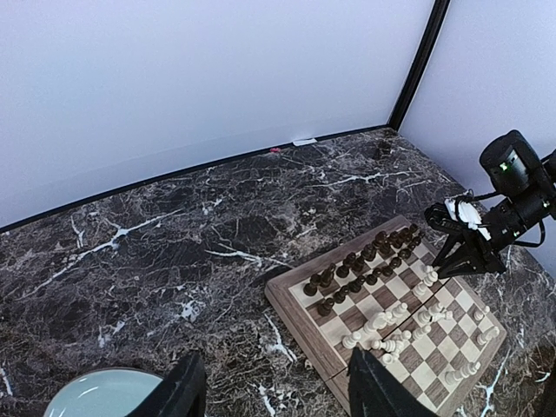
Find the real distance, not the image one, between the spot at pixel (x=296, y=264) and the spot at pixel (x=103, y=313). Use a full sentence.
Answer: The real-world distance between the spot at pixel (x=296, y=264) and the spot at pixel (x=103, y=313) is approximately 0.271m.
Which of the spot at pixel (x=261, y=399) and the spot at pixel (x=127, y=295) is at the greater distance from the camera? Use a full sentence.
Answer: Between the spot at pixel (x=261, y=399) and the spot at pixel (x=127, y=295), the object deeper in the scene is the spot at pixel (x=127, y=295).
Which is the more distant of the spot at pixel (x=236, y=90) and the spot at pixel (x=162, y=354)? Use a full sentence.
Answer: In this photo, of the spot at pixel (x=236, y=90) and the spot at pixel (x=162, y=354), the more distant one is the spot at pixel (x=236, y=90).
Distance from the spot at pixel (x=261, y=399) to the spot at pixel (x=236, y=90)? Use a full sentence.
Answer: The segment joining the spot at pixel (x=236, y=90) and the spot at pixel (x=261, y=399) has a length of 0.477m.
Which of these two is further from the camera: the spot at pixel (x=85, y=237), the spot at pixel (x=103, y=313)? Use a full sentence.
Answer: Ranking the spot at pixel (x=85, y=237) and the spot at pixel (x=103, y=313) by depth, the farther comes out as the spot at pixel (x=85, y=237).
